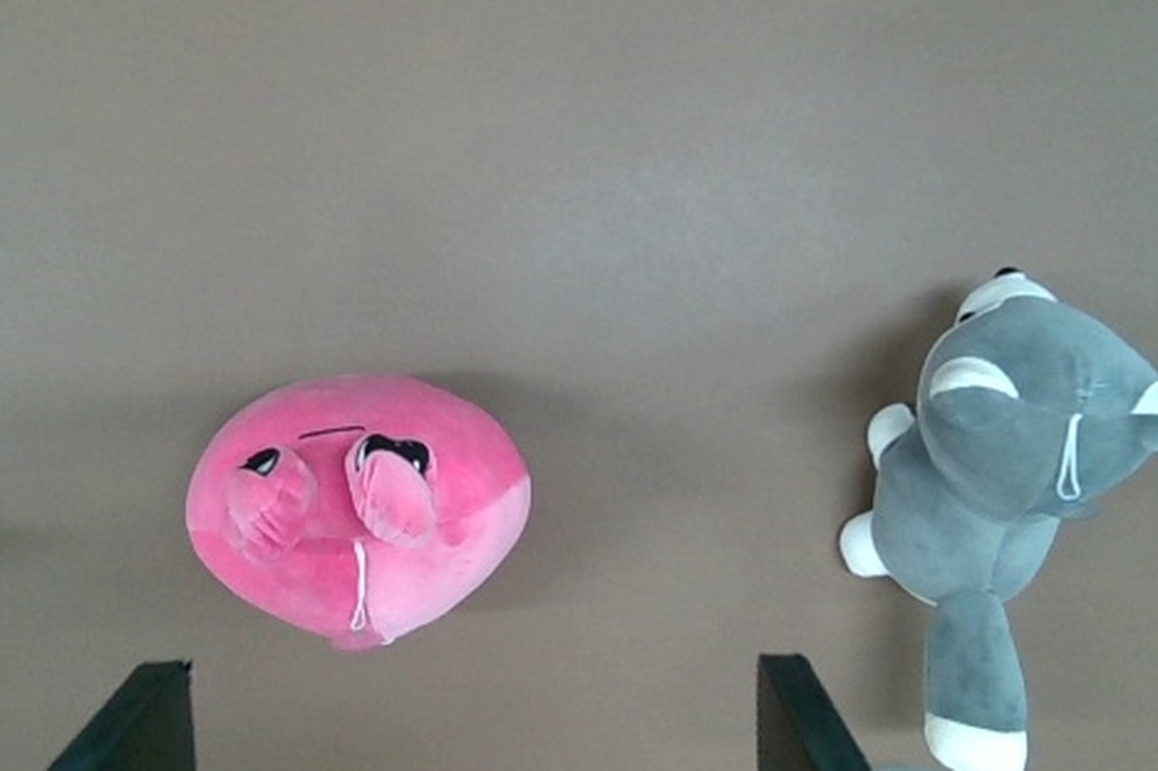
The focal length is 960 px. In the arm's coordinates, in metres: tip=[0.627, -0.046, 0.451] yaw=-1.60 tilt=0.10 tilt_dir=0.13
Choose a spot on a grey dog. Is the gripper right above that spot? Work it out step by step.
Grey dog: pixel (1015, 474)
Spot straight below the gripper: (528, 406)
Gap right in the picture ≈ 0.249 m
Gap up in the picture ≈ -0.024 m
Picture right, in the arm's axes = (cos(yaw), sin(yaw)) = (cos(-1.60), sin(-1.60)) = (-0.029, -1.000)
Picture up, in the arm's axes = (-sin(yaw), cos(yaw)) = (1.000, -0.029)
Move = gap right × picture right + gap up × picture up = 0.249 × (-0.029, -1.000) + (-0.024) × (1.000, -0.029) = (-0.031, -0.248) m
Goal = tip + move = (0.627, -0.046) + (-0.031, -0.248) = (0.596, -0.294) m
Distance to move = √((-0.031)² + (-0.248)²) = 0.250 m
Lined up (within 0.02 m)? 0.250 ≥ 0.02, so no
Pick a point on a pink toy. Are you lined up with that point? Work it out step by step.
Pink toy: pixel (363, 499)
Spot straight below the gripper: (528, 406)
Gap right in the picture ≈ -0.073 m
Gap up in the picture ≈ -0.024 m
Picture right, in the arm's axes = (cos(yaw), sin(yaw)) = (cos(-1.60), sin(-1.60)) = (-0.029, -1.000)
Picture up, in the arm's axes = (-sin(yaw), cos(yaw)) = (1.000, -0.029)
Move = gap right × picture right + gap up × picture up = -0.073 × (-0.029, -1.000) + (-0.024) × (1.000, -0.029) = (-0.022, 0.074) m
Goal = tip + move = (0.627, -0.046) + (-0.022, 0.074) = (0.605, 0.028) m
Distance to move = √((-0.022)² + 0.074²) = 0.077 m
Lined up (within 0.02 m)? 0.077 ≥ 0.02, so no
